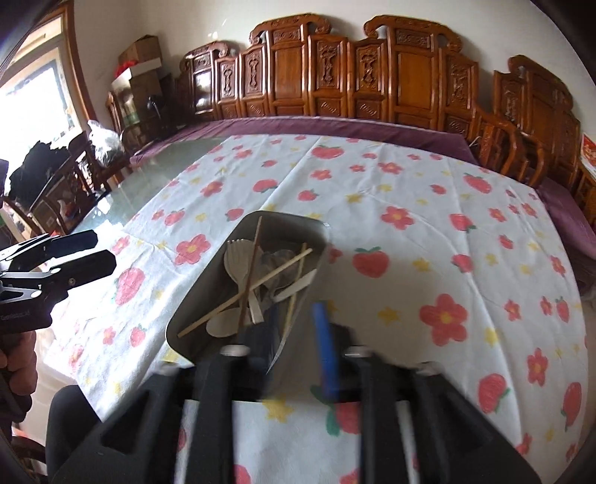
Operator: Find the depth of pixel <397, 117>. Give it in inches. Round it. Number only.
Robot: 37
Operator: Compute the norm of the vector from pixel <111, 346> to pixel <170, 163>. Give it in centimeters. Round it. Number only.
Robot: 62
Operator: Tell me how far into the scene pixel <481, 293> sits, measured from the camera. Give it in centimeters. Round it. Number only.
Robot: 23
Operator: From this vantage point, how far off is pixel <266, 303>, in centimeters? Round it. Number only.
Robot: 26
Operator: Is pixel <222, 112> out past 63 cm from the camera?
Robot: yes
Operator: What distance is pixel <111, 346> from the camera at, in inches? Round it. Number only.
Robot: 9
